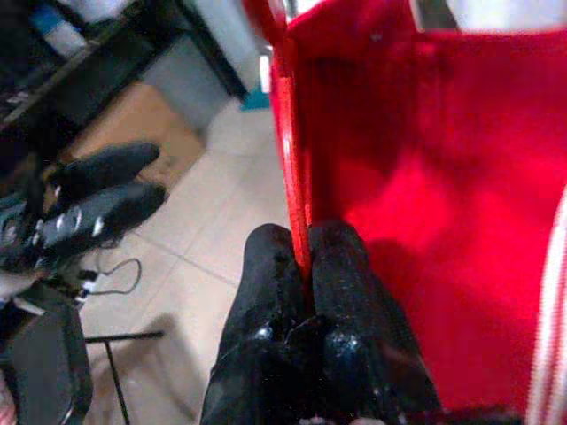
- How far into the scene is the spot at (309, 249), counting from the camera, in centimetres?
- Close to 7.6 centimetres.
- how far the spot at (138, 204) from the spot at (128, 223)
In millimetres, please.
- My estimate is 18 millimetres.
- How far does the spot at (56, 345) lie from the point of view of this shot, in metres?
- That's 0.828 metres.
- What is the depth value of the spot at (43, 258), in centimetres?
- Around 23.5 centimetres.
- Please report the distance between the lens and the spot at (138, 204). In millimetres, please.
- The depth is 238 millimetres.
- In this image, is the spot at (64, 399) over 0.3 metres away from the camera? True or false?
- true
